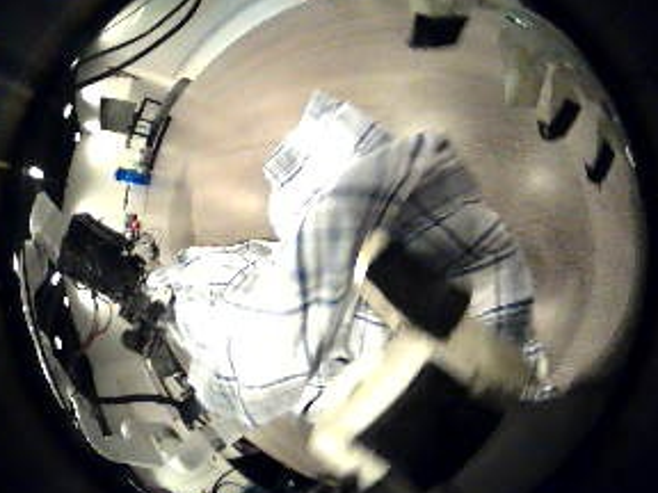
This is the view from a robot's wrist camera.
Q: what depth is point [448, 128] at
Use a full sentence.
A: The distance from the camera to point [448, 128] comes out to 9.0cm.
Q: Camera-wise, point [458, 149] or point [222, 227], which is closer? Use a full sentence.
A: Comparing point [458, 149] and point [222, 227], the smaller distance from the camera belongs to point [458, 149].
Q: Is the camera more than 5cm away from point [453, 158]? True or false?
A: true
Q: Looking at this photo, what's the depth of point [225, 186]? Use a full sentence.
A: The distance from the camera to point [225, 186] comes out to 20.4cm.
